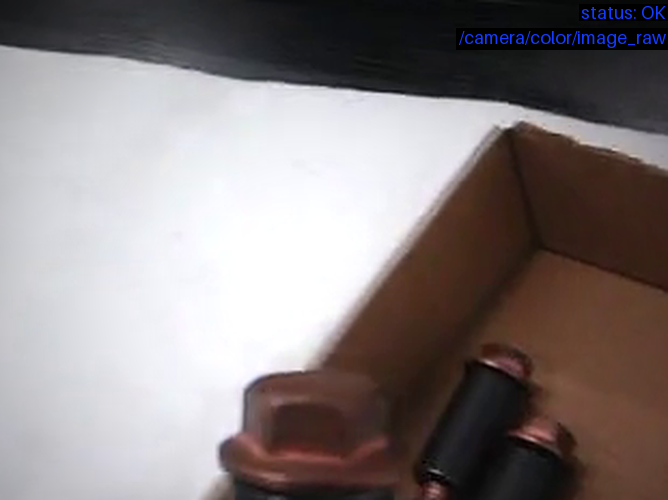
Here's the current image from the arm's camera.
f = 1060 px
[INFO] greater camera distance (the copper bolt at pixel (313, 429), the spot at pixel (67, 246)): The spot at pixel (67, 246).
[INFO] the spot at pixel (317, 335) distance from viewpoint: 31.3 cm.
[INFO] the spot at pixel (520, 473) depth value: 25.7 cm.
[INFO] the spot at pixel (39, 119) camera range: 41.2 cm.
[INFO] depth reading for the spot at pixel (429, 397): 28.5 cm.
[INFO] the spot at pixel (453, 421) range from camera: 27.0 cm.
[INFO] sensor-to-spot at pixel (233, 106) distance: 39.1 cm.
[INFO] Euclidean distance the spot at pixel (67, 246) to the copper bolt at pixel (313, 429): 27.5 cm.
